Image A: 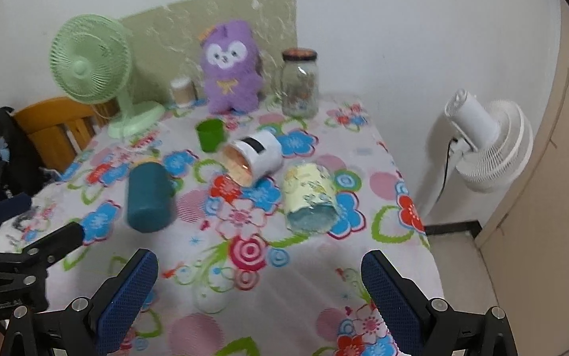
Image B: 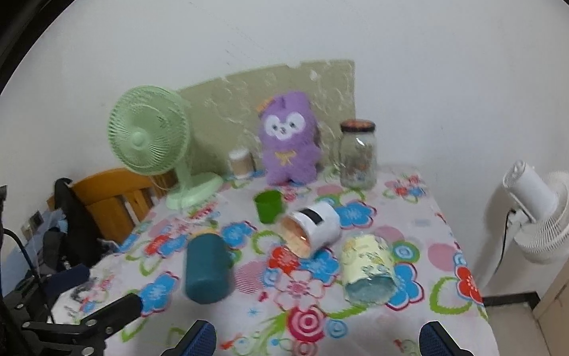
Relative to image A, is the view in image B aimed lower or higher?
Higher
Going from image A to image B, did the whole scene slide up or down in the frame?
Down
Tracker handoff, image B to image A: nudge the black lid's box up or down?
Up
